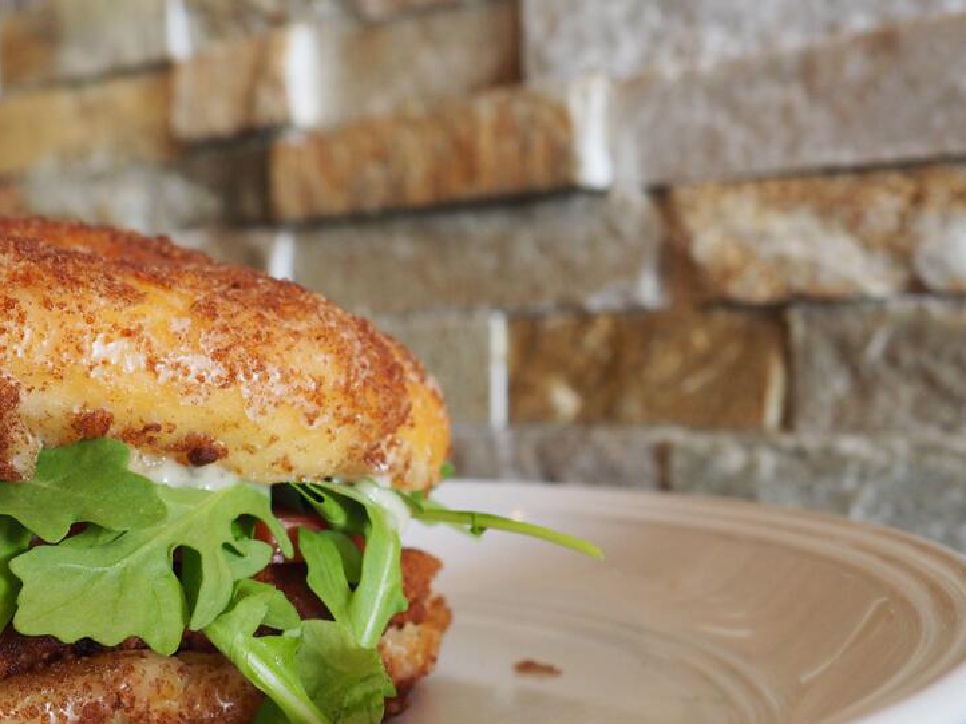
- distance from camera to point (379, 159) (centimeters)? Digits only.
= 55.3
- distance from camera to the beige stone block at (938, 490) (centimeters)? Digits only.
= 45.2
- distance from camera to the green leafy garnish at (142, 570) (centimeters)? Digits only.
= 26.3
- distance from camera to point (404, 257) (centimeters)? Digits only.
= 56.5
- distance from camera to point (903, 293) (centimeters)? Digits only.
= 45.6
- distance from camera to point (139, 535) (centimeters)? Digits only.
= 26.4
